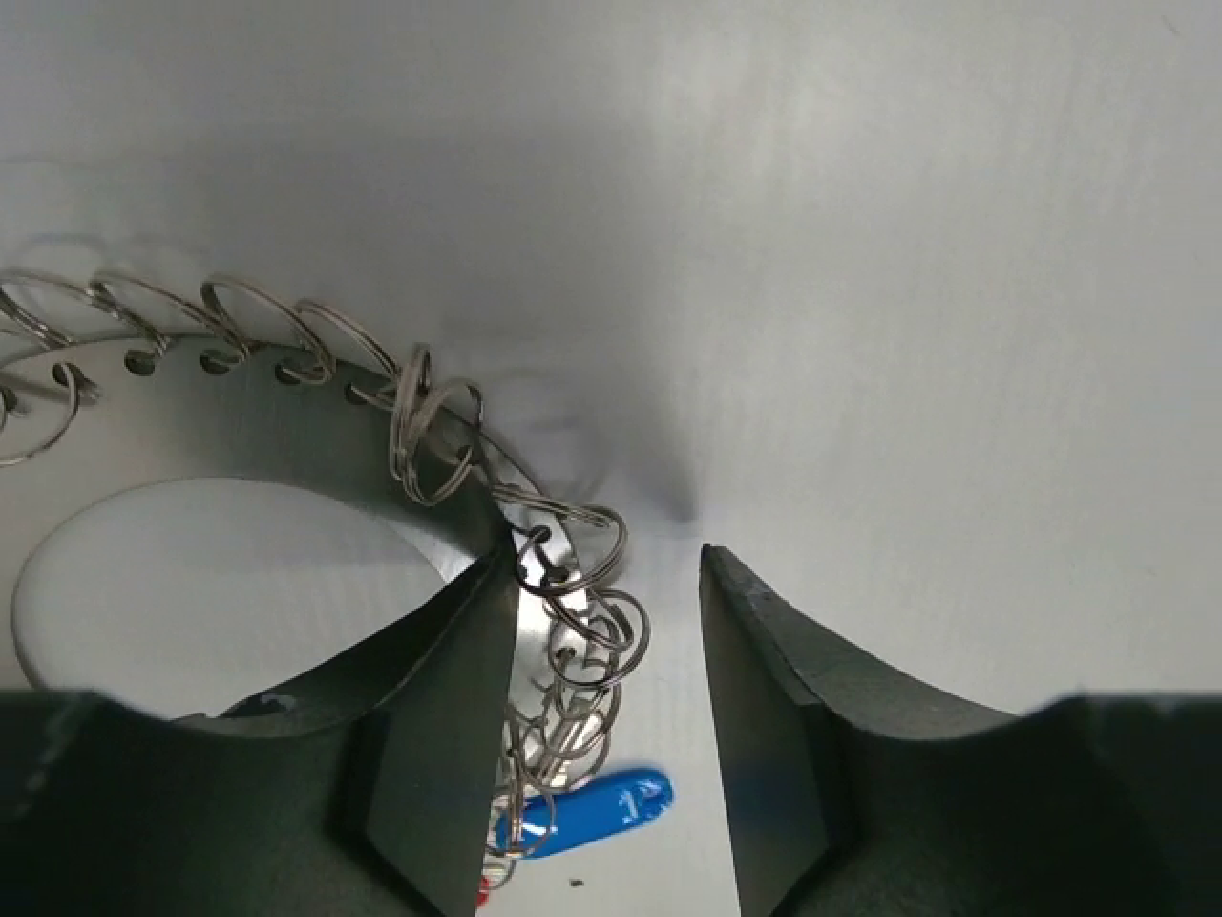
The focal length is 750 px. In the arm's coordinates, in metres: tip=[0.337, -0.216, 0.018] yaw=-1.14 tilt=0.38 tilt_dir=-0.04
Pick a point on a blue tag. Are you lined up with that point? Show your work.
Blue tag: pixel (625, 801)
Going straight down, the gripper lands at: (603, 544)
Error right in the image ≈ 0.005 m
Error up in the image ≈ -0.085 m
Image right, in the arm's axes = (cos(yaw), sin(yaw)) = (cos(-1.14), sin(-1.14)) = (0.418, -0.909)
Image up, in the arm's axes = (-sin(yaw), cos(yaw)) = (0.909, 0.418)
Move = error right × image right + error up × image up = 0.005 × (0.418, -0.909) + (-0.085) × (0.909, 0.418) = (-0.075, -0.040) m
Target = tip + move = (0.337, -0.216) + (-0.075, -0.040) = (0.262, -0.256) m
Length of the move = √((-0.075)² + (-0.040)²) = 0.085 m
Lined up (within 0.02 m)? 0.085 ≥ 0.02, so no
